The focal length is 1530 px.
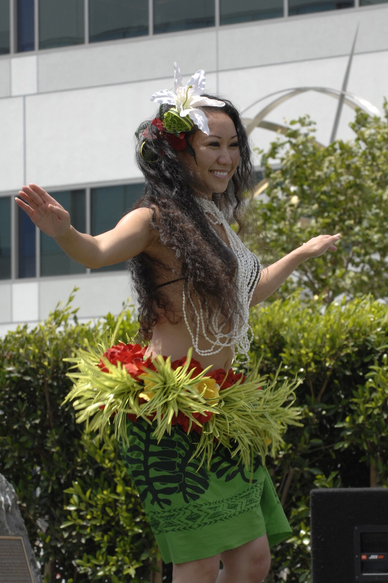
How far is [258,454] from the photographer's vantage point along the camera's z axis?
4982 millimetres

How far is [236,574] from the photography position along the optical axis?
4744 mm

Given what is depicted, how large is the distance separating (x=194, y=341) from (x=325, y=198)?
9.52 m

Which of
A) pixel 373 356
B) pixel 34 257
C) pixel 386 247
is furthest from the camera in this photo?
pixel 34 257

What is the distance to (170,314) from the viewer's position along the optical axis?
16.2ft

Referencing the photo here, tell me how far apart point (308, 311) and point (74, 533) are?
5.61 ft

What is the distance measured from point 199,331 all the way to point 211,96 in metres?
0.99

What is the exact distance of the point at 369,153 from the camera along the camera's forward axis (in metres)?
14.4

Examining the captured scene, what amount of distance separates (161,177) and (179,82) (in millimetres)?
373

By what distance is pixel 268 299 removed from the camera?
13.7m

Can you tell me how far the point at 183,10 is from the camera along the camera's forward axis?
2311 cm

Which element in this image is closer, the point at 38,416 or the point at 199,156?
the point at 199,156

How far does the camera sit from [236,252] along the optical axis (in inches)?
205

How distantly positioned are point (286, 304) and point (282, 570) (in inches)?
58.7

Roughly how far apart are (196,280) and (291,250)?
32.3ft

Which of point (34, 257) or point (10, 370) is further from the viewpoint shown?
point (34, 257)

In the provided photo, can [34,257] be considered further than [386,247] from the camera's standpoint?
Yes

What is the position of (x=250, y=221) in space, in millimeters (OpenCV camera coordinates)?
(217, -268, 5902)

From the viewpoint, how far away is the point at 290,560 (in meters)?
7.64

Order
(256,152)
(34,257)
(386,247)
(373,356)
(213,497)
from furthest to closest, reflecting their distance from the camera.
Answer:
1. (34,257)
2. (256,152)
3. (386,247)
4. (373,356)
5. (213,497)

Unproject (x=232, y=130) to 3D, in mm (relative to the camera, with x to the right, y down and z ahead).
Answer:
(132, -553, 5241)

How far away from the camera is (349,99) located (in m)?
17.6

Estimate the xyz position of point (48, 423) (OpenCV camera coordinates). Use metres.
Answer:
(-0.78, 0.70, 8.16)
